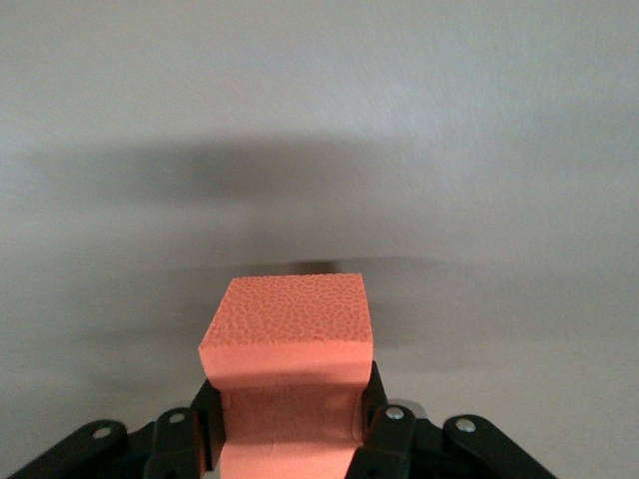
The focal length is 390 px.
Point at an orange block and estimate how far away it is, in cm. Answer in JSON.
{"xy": [287, 344], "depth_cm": 12.7}
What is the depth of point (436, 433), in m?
0.11
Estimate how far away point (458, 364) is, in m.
0.21
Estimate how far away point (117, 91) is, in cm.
18.3
